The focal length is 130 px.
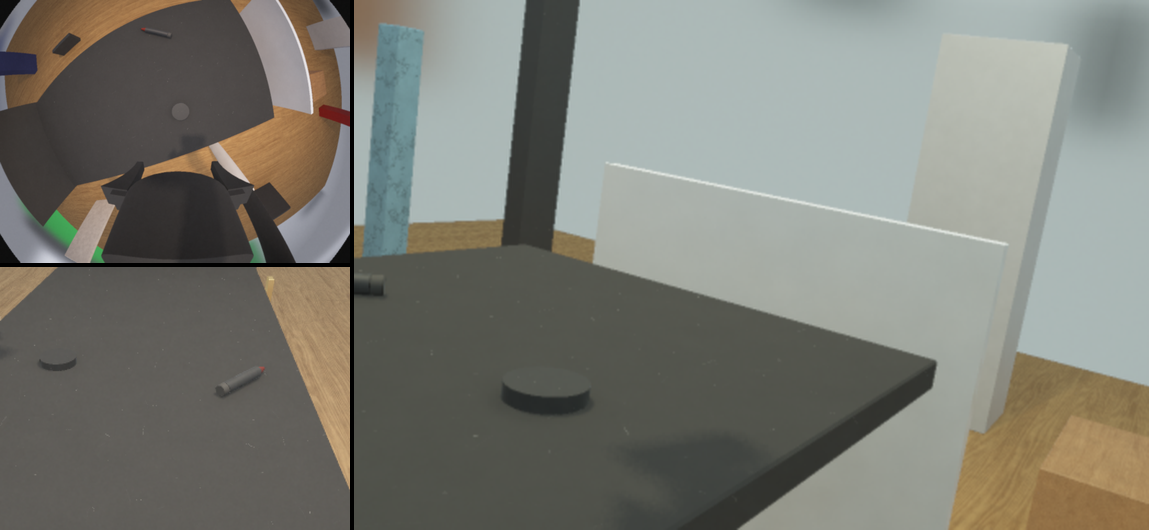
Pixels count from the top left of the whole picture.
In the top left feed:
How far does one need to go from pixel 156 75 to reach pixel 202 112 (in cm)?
18.9

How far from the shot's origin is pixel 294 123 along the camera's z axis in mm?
1309

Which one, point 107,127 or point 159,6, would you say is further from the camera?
point 159,6

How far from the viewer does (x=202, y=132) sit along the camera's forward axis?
42.3 cm

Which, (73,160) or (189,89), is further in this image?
(73,160)

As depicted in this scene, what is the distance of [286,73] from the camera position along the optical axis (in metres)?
0.36

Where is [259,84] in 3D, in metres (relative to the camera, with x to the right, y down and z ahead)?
(0.308, -0.172, 0.369)

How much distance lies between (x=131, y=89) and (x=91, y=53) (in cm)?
23.5

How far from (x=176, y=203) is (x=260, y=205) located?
54.2cm

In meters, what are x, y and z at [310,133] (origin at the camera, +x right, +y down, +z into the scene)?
(2.506, 0.046, 1.356)

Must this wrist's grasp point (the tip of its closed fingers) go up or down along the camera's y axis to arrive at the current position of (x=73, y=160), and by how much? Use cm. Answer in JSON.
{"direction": "down", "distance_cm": 10.4}

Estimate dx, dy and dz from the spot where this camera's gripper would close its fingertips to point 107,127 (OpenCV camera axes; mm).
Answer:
(-252, -52, 289)

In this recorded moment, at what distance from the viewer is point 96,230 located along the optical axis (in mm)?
1052

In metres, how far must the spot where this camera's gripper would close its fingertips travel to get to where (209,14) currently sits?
0.49

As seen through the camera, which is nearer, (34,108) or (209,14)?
(209,14)

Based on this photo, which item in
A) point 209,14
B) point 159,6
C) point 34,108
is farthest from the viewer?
point 159,6

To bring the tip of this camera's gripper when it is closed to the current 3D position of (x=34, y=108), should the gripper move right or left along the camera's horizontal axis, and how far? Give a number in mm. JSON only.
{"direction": "left", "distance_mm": 777}

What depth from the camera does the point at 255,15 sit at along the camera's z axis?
0.32m

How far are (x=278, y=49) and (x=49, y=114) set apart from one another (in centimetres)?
110.4

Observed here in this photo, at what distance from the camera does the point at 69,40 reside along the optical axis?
0.85 meters

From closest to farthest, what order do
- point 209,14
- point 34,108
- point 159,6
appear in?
point 209,14 → point 34,108 → point 159,6

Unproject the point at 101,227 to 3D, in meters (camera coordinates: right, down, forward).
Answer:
(-0.954, 1.245, 1.098)

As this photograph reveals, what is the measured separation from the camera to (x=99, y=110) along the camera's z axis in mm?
401

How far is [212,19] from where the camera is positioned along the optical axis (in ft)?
1.00

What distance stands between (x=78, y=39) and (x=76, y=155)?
1570 millimetres

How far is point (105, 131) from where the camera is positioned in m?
0.42

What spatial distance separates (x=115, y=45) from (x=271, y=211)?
224.4cm
